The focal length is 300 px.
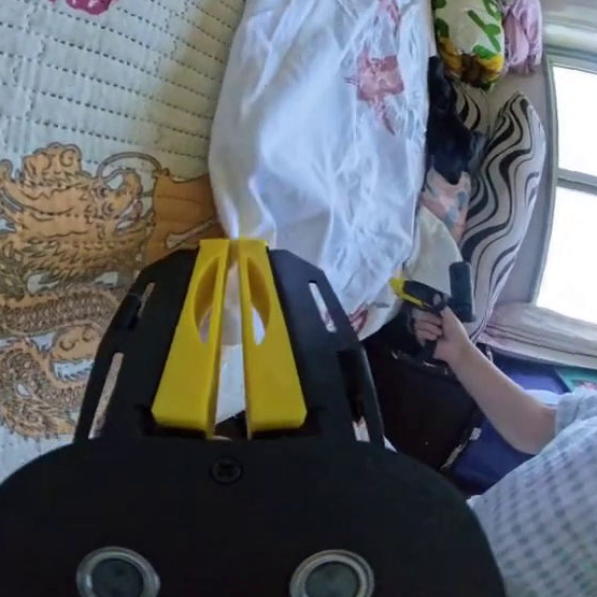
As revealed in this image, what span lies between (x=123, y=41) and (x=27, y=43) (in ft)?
0.180

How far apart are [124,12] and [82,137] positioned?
3.09 inches

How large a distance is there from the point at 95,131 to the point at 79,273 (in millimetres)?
80

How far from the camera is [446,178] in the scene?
881 mm

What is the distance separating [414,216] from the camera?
33.13 inches

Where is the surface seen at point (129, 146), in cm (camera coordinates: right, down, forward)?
(-9.4, -8.4, 13.7)

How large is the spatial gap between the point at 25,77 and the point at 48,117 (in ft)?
0.080

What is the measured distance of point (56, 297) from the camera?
0.131m

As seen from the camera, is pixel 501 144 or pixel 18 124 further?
pixel 501 144

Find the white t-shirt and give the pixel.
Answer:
[315,115]

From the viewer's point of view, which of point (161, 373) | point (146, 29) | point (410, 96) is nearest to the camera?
point (161, 373)

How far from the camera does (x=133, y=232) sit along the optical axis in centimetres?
16.1

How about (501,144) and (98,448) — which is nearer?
(98,448)

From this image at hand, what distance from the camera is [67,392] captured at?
0.478 feet

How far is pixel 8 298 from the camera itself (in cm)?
10.6

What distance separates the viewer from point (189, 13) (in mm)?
126

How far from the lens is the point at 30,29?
6.3 centimetres

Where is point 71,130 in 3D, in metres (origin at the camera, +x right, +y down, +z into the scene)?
(-0.112, -0.080, 0.105)
